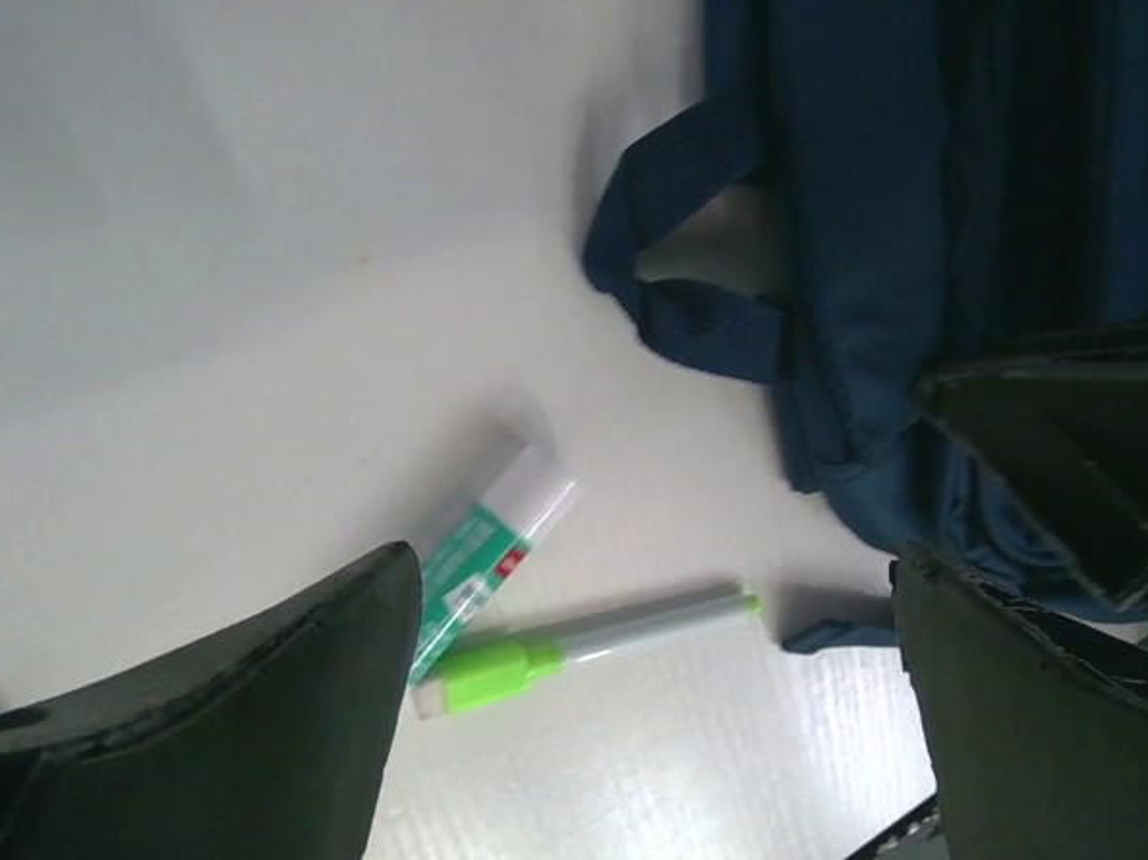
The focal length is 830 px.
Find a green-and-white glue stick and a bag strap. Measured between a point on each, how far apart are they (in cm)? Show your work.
Green-and-white glue stick: at (524, 501), depth ≈ 21.7 cm
Bag strap: at (712, 327), depth ≈ 22.7 cm
Difference across the image ≈ 6.8 cm
Depth difference = 22.7 - 21.7 = 1.0 cm
Straight-line distance = √(difference across the image² + depth difference²) = √(6.8² + 1.0²) = 6.9 cm
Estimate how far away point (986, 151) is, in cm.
23.3
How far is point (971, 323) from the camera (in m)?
0.24
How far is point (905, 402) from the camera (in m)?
0.24
